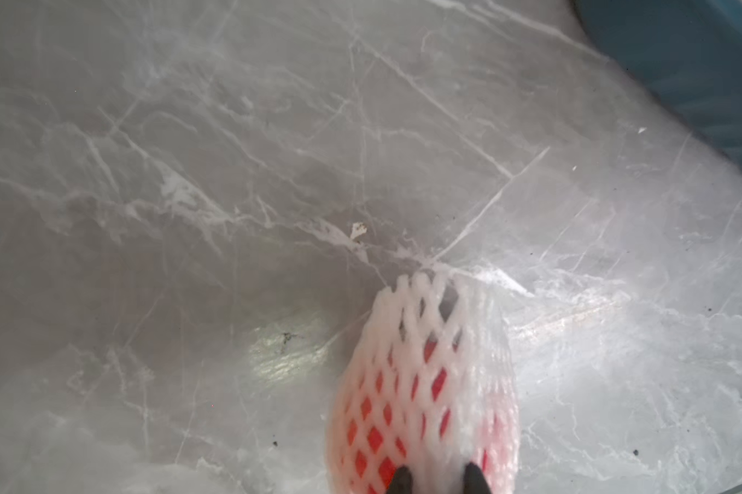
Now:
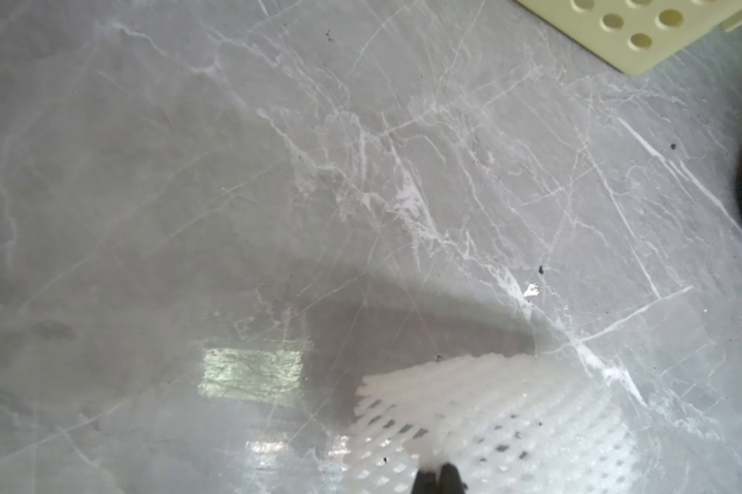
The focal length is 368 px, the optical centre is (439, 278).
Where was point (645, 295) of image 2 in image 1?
[494, 181]
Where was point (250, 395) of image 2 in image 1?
[118, 437]
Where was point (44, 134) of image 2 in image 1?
out of view
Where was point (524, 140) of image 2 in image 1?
[277, 62]
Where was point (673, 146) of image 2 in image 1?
out of view
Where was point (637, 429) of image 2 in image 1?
[530, 322]
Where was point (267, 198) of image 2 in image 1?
[29, 254]
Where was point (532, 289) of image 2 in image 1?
[358, 228]
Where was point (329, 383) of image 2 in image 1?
[187, 400]
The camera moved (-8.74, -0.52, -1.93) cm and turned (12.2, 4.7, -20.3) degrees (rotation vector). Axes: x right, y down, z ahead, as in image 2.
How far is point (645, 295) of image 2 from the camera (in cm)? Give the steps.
Same point in image 1: (494, 181)
Lens distortion: small
Corrected for the turn = (494, 181) rotated by (-12.2, -4.7, 20.3) degrees = (478, 279)
Disparity in x = 478 − 645 = -167 px
Pixels from centre = 478 − 439 = 39 px
Depth = (focal length × move right − pixels from centre × move ahead) ÷ disparity = (368 × (-8.74) − 39 × (-1.93)) ÷ (-167) = (-3216.32 − (-75.27)) ÷ (-167) = -3141.05 ÷ (-167) = 18.8 cm
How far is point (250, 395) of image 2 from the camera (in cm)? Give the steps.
Same point in image 1: (118, 437)
Lens distortion: small, but non-square pixels can throw off triangulation
Depth by eye ≈ 14.9 cm
